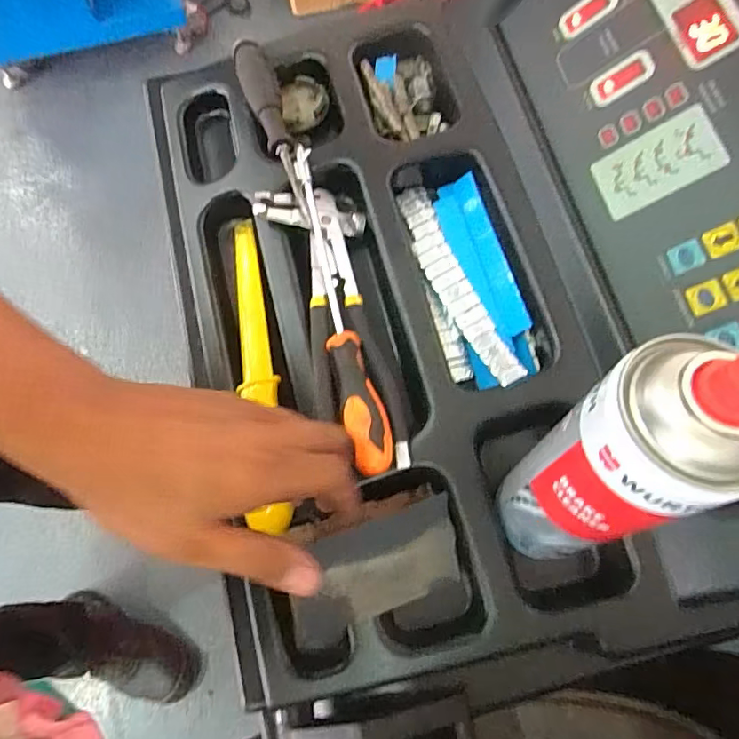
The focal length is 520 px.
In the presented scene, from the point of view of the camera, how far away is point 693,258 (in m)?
0.331

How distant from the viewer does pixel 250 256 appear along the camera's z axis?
0.444 metres

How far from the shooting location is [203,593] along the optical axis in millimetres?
1092

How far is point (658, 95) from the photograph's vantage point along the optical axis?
349 millimetres

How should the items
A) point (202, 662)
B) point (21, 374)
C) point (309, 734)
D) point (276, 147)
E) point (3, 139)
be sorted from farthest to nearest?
1. point (3, 139)
2. point (202, 662)
3. point (276, 147)
4. point (309, 734)
5. point (21, 374)

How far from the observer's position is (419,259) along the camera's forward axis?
401 mm

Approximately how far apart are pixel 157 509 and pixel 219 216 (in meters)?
0.293

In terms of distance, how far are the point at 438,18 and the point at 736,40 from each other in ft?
0.767

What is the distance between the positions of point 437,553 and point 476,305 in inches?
7.04

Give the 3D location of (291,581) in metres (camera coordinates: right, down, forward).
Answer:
(-0.037, 0.101, 0.248)

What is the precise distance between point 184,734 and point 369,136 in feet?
3.545

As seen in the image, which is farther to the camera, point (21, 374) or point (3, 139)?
point (3, 139)

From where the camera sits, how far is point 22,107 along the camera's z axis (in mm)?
1416

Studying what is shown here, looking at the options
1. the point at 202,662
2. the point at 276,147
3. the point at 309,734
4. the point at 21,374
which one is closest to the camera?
the point at 21,374

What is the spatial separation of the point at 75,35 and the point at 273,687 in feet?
5.287

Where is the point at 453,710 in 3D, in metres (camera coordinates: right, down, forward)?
(0.055, 0.224, 0.342)

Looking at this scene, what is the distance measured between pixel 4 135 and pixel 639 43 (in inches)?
64.19

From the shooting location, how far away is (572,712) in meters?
0.596

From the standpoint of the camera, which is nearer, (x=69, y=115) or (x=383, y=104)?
(x=383, y=104)

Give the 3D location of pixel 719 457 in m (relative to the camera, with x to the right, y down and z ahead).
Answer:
(0.122, 0.031, 0.181)

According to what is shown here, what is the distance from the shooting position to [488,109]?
0.408 meters

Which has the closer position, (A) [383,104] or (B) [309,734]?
(B) [309,734]

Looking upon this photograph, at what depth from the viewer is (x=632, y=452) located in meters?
0.193
